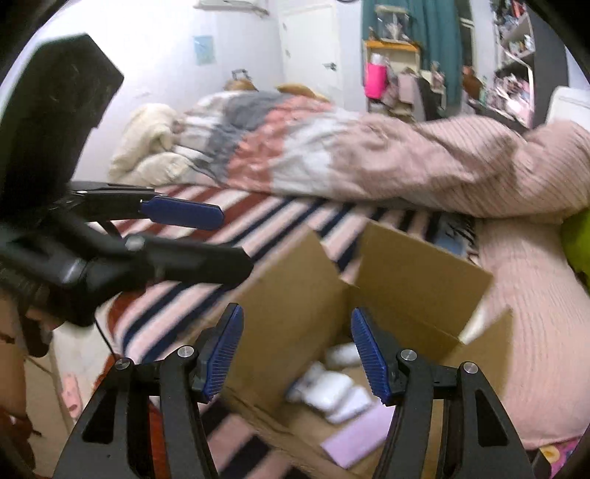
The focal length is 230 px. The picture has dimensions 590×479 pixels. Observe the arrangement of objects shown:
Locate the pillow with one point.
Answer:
(531, 295)

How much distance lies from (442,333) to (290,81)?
3.66 m

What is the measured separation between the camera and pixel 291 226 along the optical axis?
0.48 metres

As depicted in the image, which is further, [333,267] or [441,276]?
[333,267]

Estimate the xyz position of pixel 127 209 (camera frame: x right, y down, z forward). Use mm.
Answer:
(-119, -30, 128)

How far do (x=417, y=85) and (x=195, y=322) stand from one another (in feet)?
6.58

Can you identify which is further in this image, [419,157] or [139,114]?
[139,114]

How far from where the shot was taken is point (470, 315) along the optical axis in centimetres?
14.7

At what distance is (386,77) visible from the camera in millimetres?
1765

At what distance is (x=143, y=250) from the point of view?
75mm

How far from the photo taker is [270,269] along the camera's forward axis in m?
0.17

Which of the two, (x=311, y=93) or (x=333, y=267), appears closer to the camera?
(x=333, y=267)

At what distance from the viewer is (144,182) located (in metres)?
0.67

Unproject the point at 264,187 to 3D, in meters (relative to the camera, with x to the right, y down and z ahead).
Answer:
(-0.079, -0.168, 0.578)

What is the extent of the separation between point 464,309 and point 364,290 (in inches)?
3.98

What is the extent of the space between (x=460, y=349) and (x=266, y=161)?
0.57 meters

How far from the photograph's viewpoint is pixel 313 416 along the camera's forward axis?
0.691 ft

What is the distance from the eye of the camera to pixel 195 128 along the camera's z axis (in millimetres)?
683
